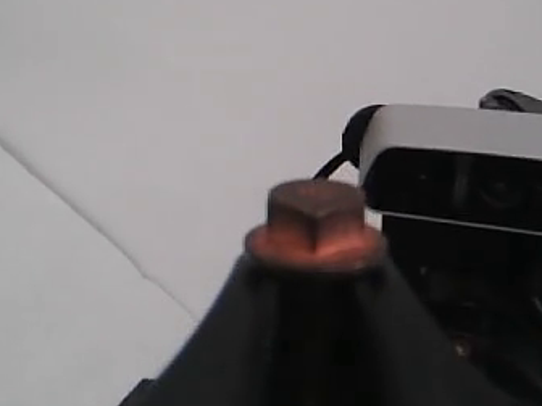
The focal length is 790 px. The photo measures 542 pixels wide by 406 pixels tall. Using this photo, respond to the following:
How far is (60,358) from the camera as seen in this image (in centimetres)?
61.9

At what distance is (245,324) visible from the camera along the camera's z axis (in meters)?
0.095

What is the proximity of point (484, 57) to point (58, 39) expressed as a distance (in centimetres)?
38.5

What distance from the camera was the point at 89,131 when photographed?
0.751 meters

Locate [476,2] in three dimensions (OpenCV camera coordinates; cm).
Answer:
(17.0, -16.6, 64.0)

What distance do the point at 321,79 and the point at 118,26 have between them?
193 millimetres

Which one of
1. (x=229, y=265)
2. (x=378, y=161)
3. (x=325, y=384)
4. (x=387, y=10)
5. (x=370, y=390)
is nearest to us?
(x=370, y=390)

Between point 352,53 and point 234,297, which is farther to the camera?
point 352,53

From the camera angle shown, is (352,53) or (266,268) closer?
(266,268)

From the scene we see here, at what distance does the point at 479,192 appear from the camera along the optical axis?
0.185 m

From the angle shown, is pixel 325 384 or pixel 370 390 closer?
pixel 370 390

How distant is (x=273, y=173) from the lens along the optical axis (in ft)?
2.365

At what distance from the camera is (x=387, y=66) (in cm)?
67.1

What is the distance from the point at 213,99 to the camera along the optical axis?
71.4cm

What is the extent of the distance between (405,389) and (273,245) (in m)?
0.033

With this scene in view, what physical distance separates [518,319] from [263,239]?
0.121m

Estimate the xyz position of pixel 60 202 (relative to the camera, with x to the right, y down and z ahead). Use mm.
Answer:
(-197, -2, 763)

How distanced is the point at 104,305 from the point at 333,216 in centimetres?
62.1

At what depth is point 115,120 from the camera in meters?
0.742

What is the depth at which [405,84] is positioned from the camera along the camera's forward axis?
0.671m

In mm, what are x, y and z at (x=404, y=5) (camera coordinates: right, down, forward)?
(112, -166, 653)

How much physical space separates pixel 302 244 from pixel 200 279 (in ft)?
2.189

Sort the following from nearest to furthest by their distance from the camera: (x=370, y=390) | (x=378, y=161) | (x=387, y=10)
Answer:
(x=370, y=390) → (x=378, y=161) → (x=387, y=10)
